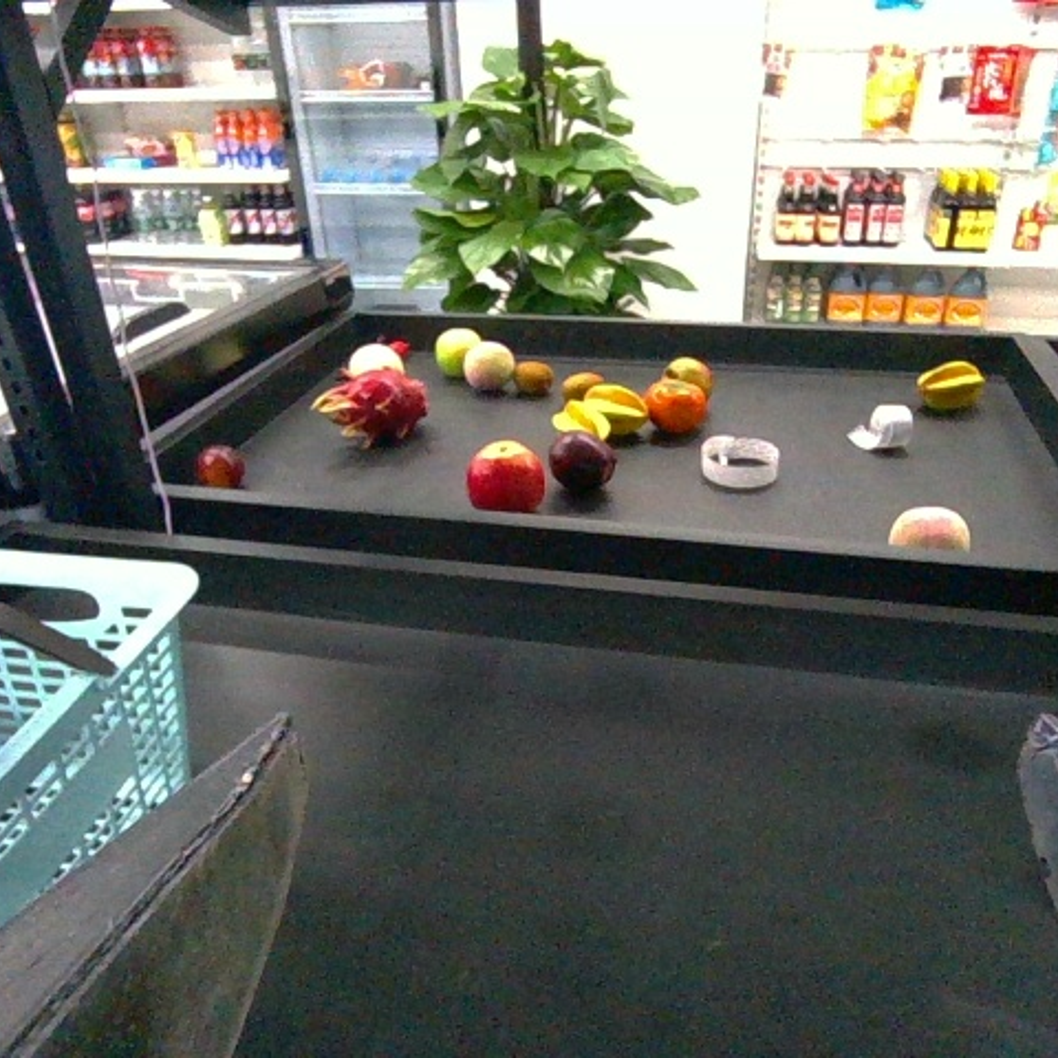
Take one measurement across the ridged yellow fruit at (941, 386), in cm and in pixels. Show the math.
True span ≈ 9.4 cm
Edge pixels: (918, 386), (984, 386)
Apparent span = 984 - 918 = 66 px
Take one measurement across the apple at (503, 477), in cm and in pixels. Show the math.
True span ≈ 9.5 cm
Edge pixels: (468, 477), (545, 477)
Apparent span = 545 - 468 = 77 px
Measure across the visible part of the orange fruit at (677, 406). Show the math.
True span ≈ 8.6 cm
Edge pixels: (646, 406), (706, 406)
Apparent span = 706 - 646 = 60 px
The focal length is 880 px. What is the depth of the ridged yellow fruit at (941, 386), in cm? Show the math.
Distance = focal length × true span / apparent span = 880 × 9.4 / 66 = 125.3 cm
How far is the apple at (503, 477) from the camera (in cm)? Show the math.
Distance = focal length × true span / apparent span = 880 × 9.5 / 77 = 108.6 cm
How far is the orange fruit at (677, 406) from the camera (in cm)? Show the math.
Distance = focal length × true span / apparent span = 880 × 8.6 / 60 = 126.1 cm
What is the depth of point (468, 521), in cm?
93.2
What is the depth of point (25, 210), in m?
0.804
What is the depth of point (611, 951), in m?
0.567
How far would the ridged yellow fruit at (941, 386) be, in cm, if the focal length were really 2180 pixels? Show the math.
Distance = focal length × true span / apparent span = 2180 × 9.4 / 66 = 310.5 cm
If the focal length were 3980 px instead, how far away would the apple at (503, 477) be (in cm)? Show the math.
Distance = focal length × true span / apparent span = 3980 × 9.5 / 77 = 491.0 cm
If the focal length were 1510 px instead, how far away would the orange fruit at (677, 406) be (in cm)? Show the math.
Distance = focal length × true span / apparent span = 1510 × 8.6 / 60 = 216.4 cm
